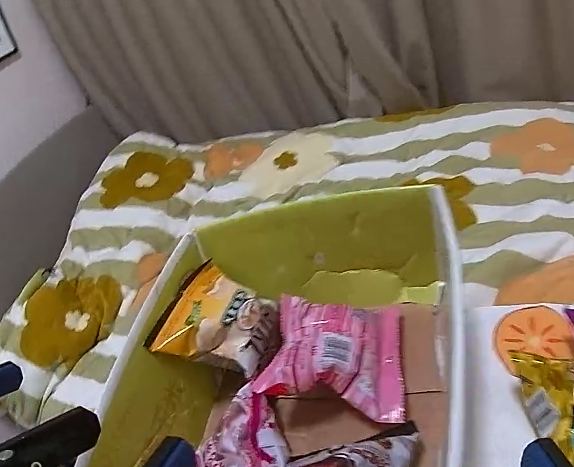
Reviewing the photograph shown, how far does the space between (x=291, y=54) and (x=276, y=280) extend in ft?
3.571

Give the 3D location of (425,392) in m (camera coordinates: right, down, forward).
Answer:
(0.112, 0.128, 0.297)

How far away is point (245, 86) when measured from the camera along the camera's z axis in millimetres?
1450

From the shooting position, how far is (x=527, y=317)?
0.323 m

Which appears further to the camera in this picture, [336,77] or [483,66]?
[336,77]

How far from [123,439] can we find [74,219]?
1.053m

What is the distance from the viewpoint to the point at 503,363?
296 millimetres

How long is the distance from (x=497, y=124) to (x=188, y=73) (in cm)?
106.9

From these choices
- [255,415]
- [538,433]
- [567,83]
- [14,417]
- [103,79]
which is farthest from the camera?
[103,79]

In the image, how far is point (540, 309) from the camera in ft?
1.067

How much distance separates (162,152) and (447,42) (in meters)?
0.989

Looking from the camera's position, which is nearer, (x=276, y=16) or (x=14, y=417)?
(x=14, y=417)

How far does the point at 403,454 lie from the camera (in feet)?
0.745

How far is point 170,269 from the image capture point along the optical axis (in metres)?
0.367

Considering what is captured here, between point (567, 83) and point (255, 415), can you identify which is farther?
point (567, 83)

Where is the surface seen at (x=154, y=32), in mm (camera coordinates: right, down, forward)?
(-503, -757, 1303)

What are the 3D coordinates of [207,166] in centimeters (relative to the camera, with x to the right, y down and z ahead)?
(-25.6, -22.0, 127.9)

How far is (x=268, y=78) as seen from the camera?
1403mm

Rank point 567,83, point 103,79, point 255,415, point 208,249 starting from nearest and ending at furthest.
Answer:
point 255,415, point 208,249, point 567,83, point 103,79

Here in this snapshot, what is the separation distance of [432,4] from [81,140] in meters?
1.277

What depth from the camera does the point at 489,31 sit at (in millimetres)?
1042

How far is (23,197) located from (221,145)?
706 millimetres

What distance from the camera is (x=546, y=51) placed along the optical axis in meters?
1.041
